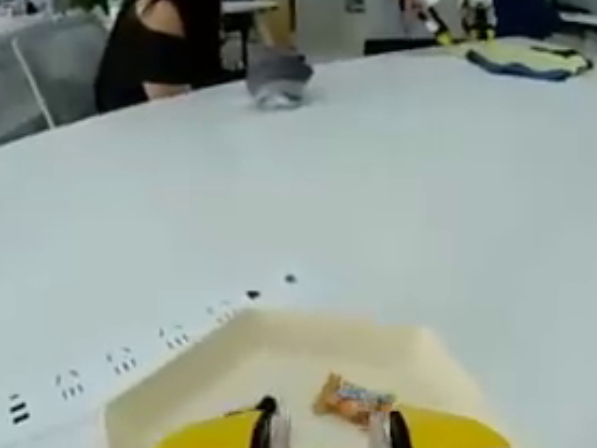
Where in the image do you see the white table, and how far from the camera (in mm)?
[522, 231], 411 mm

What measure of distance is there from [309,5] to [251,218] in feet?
13.762

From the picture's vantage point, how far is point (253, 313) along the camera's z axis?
28.7cm

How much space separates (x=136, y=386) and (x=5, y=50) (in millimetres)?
1462

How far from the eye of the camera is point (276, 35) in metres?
3.784

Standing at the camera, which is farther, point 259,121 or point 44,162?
point 259,121

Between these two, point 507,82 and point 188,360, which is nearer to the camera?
point 188,360

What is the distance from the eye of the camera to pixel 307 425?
24.2cm

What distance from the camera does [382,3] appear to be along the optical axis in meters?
1.286

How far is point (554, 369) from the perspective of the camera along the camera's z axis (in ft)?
0.871

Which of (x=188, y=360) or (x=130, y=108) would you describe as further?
(x=130, y=108)

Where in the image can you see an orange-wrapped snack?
(354,401)

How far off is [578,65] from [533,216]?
0.955 m

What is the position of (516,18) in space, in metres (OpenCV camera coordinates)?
(0.974, -0.918, 1.735)

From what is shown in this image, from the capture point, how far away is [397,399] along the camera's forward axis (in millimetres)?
249

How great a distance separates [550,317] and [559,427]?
10.4 cm

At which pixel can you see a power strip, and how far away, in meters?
(123, 365), 0.287 meters

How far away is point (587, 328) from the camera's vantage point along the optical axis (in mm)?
292

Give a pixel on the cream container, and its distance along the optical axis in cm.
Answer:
[182, 393], 24.8 cm

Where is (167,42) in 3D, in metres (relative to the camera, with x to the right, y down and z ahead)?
(-0.251, -0.340, 0.789)

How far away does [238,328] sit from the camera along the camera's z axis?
28.0 cm
